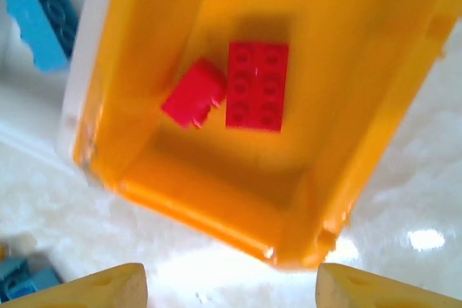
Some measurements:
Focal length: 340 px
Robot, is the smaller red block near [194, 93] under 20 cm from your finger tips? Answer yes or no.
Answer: Yes
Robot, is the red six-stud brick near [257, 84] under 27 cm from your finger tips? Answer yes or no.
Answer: Yes
